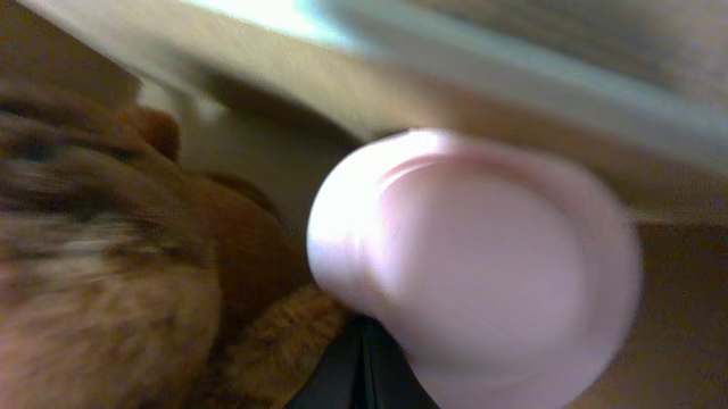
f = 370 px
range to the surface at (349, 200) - 9.9 centimetres.
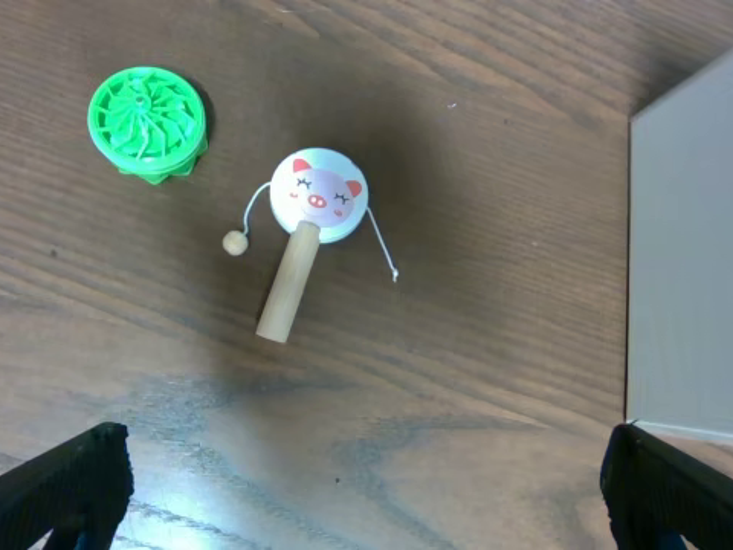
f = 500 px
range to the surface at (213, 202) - 25.0 centimetres.
